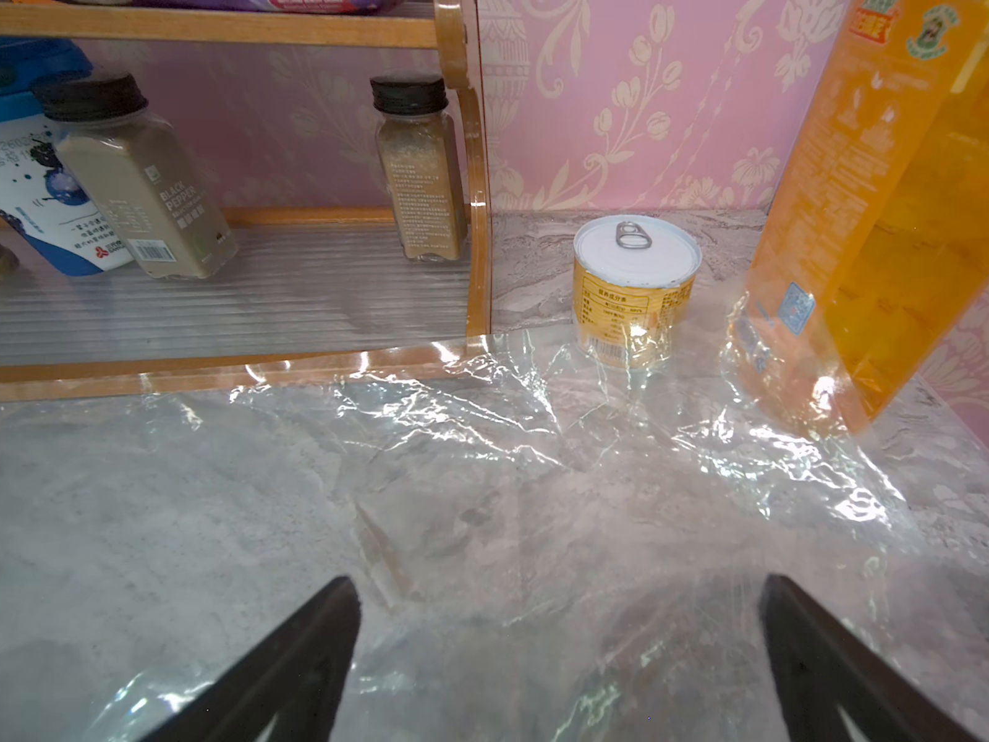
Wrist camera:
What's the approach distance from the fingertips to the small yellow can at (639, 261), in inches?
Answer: around 7.0 in
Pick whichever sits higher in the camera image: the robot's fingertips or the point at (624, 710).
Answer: the robot's fingertips
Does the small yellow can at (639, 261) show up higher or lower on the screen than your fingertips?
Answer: higher
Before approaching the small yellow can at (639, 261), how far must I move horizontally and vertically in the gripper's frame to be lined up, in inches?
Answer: right: 1.9 in; up: 1.2 in
